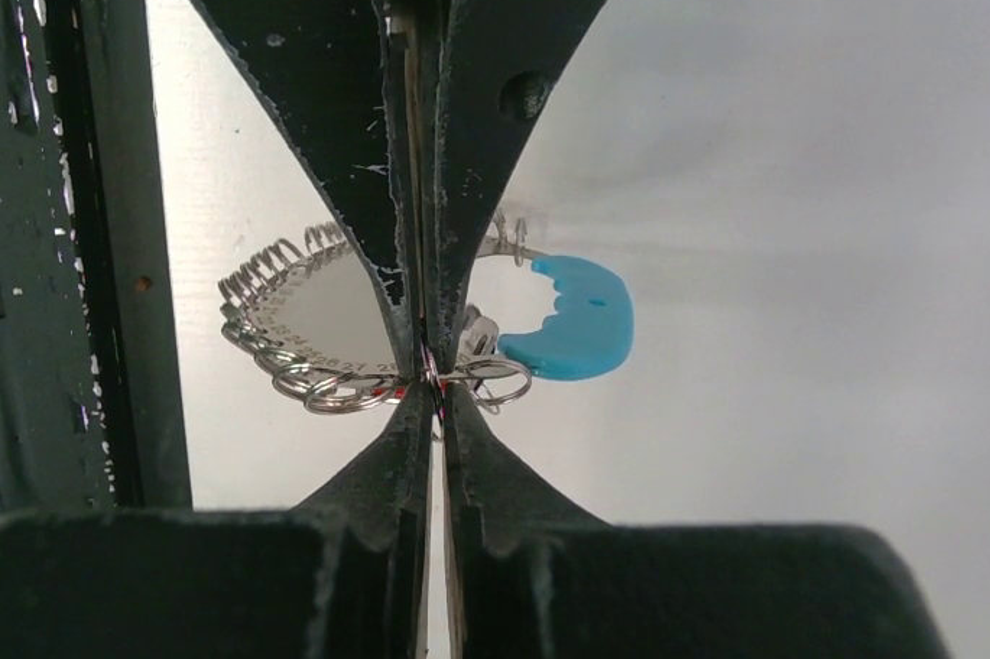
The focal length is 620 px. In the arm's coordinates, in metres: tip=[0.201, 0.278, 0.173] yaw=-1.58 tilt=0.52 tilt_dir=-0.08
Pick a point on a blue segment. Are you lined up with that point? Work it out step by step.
Blue segment: at (577, 347)
Spot straight below the gripper: (424, 238)
Gap right in the picture ≈ 0.042 m
Gap up in the picture ≈ -0.001 m
Picture right, in the arm's axes = (cos(yaw), sin(yaw)) = (cos(-1.58), sin(-1.58)) = (-0.009, -1.000)
Picture up, in the arm's axes = (-sin(yaw), cos(yaw)) = (1.000, -0.009)
Move = gap right × picture right + gap up × picture up = 0.042 × (-0.009, -1.000) + (-0.001) × (1.000, -0.009) = (-0.001, -0.042) m
Target = tip + move = (0.201, 0.278) + (-0.001, -0.042) = (0.200, 0.236) m
Length of the move = √((-0.001)² + (-0.042)²) = 0.042 m
Lined up (within 0.02 m)? 0.042 ≥ 0.02, so no
